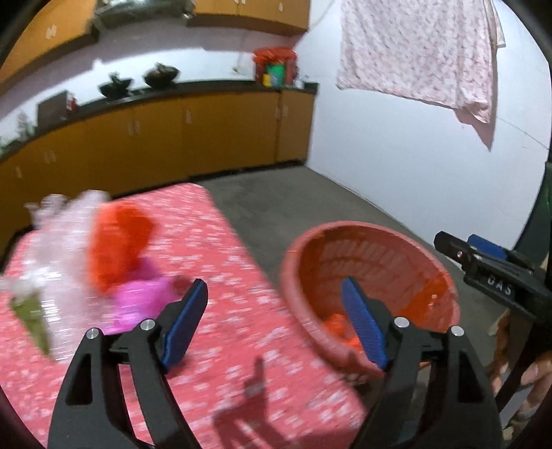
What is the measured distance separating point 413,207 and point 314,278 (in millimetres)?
1182

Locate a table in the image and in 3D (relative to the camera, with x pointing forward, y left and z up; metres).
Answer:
(242, 345), at (0.179, 0.032, -0.115)

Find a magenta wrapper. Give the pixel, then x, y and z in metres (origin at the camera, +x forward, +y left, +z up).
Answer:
(141, 301), at (0.141, 0.110, -0.062)

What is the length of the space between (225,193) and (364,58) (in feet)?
4.879

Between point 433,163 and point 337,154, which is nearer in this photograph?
point 433,163

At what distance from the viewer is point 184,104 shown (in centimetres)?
122.8

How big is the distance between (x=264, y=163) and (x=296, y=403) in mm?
1852

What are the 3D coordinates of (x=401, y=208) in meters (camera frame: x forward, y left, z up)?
(1.284, -0.868, 0.114)

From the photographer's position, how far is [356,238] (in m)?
0.381

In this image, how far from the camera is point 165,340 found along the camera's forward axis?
0.201ft

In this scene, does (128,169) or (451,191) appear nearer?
(451,191)

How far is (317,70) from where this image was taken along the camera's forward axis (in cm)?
154.2

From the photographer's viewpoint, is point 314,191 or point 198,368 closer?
point 198,368

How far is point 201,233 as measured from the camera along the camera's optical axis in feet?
1.046

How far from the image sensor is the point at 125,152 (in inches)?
46.32

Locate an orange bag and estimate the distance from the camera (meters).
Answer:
[119,242], 0.148 meters

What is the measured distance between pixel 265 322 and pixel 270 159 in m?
1.780

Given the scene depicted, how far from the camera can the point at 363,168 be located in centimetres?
149.3

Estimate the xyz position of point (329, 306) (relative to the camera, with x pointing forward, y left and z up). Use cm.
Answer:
(43.9, -12.0, -18.2)

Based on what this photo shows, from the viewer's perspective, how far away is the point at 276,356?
171 mm
